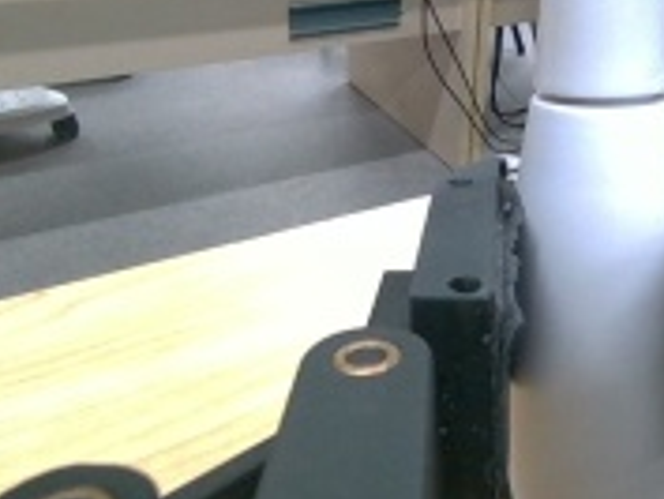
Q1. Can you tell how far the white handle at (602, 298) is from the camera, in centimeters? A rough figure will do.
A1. 9

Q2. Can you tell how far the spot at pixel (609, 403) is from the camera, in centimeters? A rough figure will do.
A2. 9

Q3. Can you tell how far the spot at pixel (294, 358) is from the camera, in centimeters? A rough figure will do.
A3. 36

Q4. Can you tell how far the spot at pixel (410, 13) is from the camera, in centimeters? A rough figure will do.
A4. 145

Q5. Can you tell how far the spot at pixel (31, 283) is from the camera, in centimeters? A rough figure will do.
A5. 140

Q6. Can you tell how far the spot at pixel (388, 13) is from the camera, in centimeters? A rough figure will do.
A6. 143

